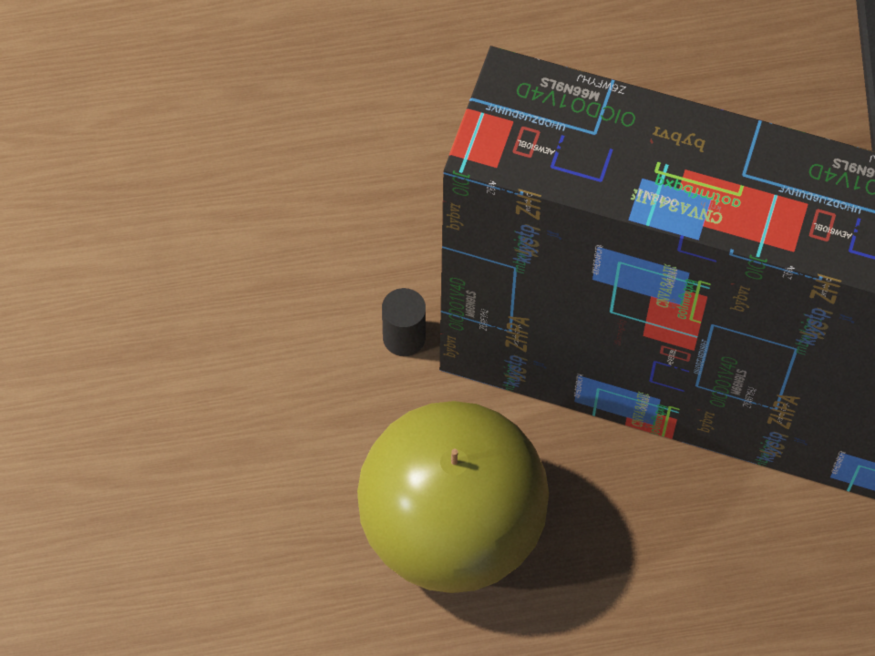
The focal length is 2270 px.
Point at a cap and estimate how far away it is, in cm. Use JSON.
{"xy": [404, 322], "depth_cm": 96.5}
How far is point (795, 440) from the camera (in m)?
0.94
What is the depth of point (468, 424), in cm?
90.1
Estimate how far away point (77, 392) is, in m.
0.98
